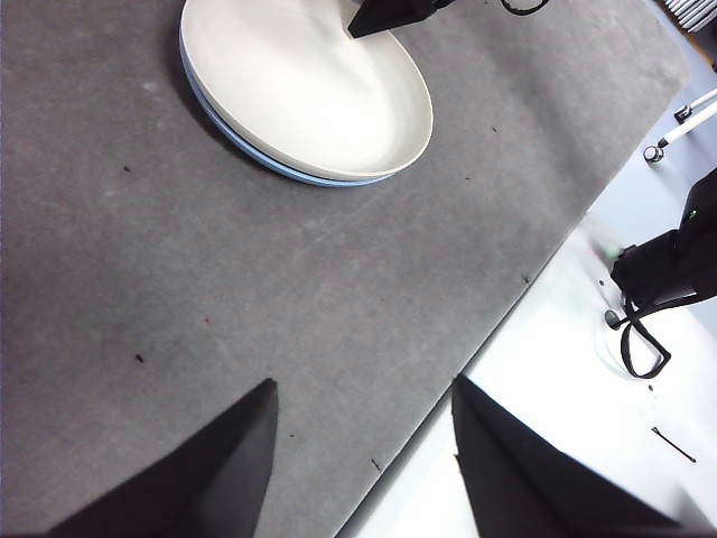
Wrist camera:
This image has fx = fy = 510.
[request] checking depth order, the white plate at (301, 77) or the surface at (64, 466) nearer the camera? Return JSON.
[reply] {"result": "surface at (64, 466)"}
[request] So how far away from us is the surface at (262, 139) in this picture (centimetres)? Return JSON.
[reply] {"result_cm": 34.3}
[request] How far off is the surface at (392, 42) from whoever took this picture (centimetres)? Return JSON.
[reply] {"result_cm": 45.6}
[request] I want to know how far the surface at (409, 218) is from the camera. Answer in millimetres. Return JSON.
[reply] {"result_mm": 419}
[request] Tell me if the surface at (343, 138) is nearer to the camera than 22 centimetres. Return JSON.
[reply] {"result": false}
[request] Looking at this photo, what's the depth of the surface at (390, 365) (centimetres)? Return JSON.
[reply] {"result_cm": 35.9}
